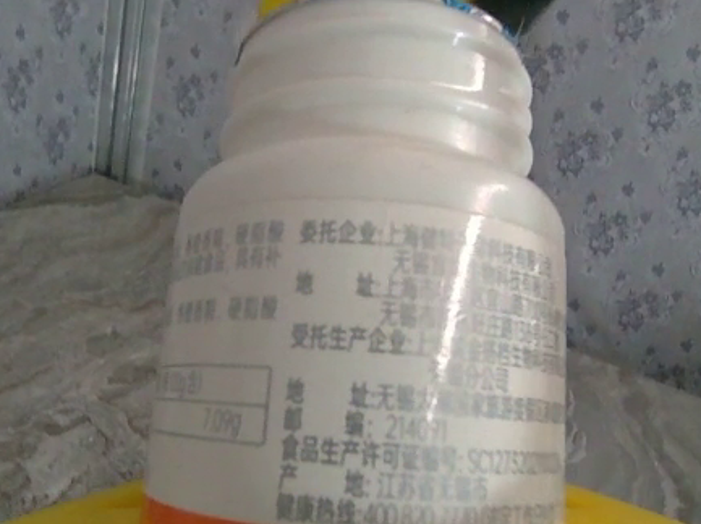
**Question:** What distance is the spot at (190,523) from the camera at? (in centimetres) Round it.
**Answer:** 5

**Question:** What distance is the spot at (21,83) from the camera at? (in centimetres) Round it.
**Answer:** 57

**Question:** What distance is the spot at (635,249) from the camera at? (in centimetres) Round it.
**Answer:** 63

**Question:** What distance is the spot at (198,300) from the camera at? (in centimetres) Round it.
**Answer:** 6

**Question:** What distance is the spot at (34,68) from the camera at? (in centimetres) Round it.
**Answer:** 58

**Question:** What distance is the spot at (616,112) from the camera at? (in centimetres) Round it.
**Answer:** 59

